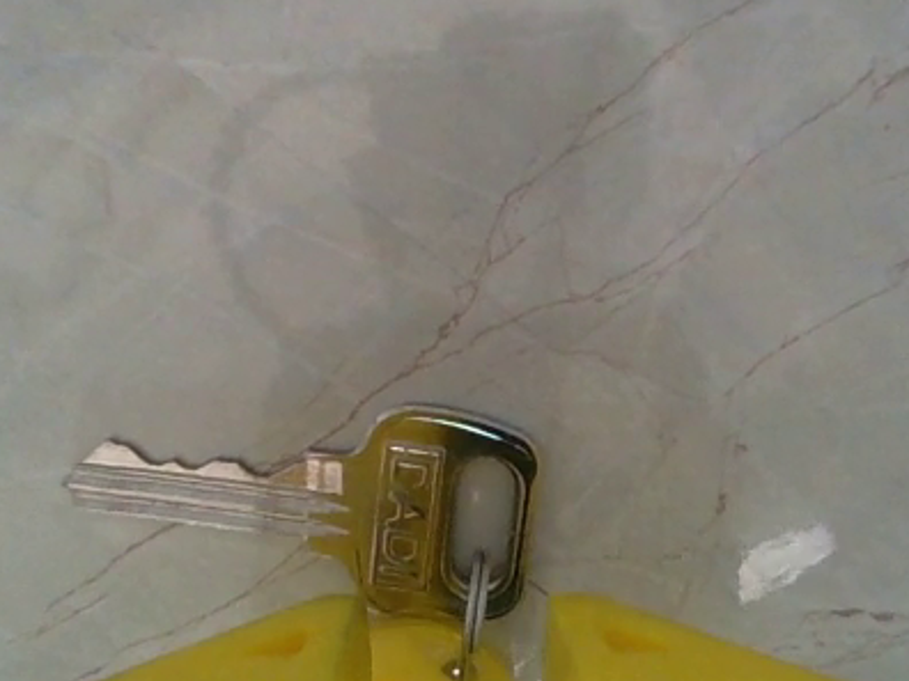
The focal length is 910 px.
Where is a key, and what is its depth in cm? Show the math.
Position in the image: (432, 494)
Endpoints: (73, 473), (529, 522)
Size in pixels = sqrt((529 - 73)**2 + (522 - 473)**2) = 459 px
Physical size ~ 5.2 cm
Distance from the camera = focal length * physical size / size in pixels = 910 * 5.2 / 459 = 10.3 cm
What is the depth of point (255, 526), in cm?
10.3
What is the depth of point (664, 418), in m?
0.098
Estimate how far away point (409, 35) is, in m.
0.092
